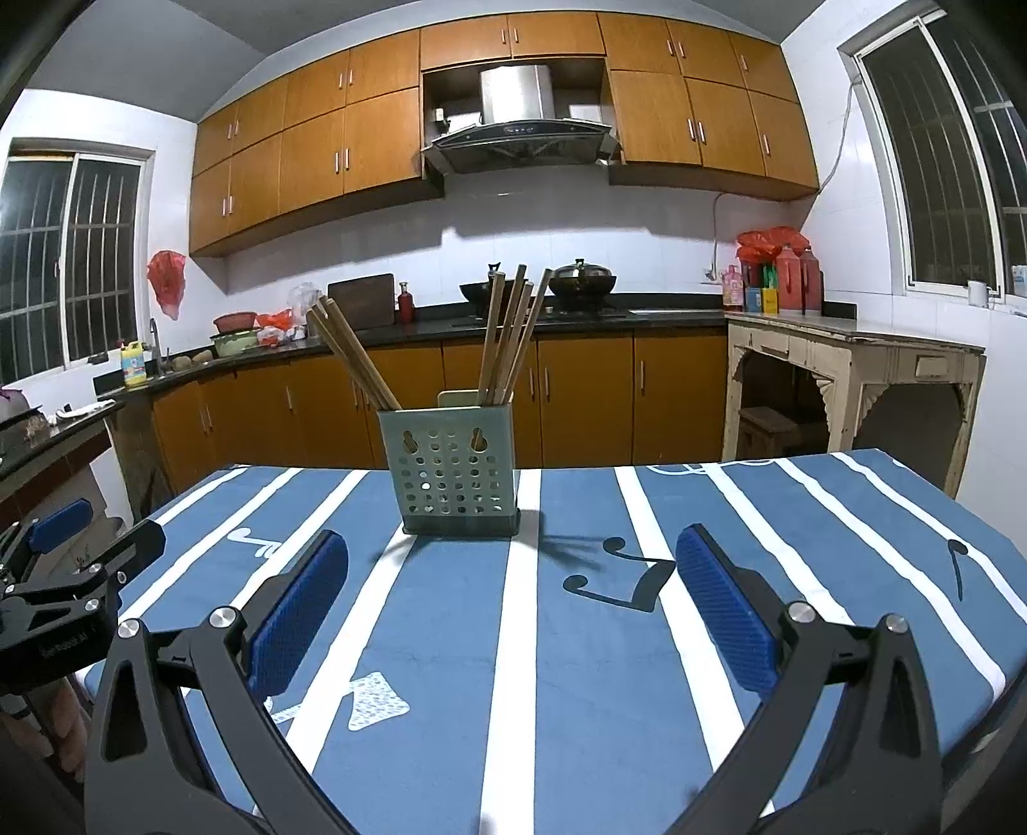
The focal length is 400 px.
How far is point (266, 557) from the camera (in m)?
0.364
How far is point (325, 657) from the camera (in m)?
0.242
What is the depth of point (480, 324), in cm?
163.8
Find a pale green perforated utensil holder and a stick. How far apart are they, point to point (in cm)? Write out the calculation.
Pale green perforated utensil holder: pixel (454, 488), depth ≈ 40.2 cm
Stick: pixel (543, 285), depth ≈ 33.3 cm
Offset across the image ≈ 20.7 cm
Depth offset = 40.2 − 33.3 = 6.9 cm
Straight-line distance = √(offset across the image² + depth offset²) = √(20.7² + 6.9²) = 21.8 cm
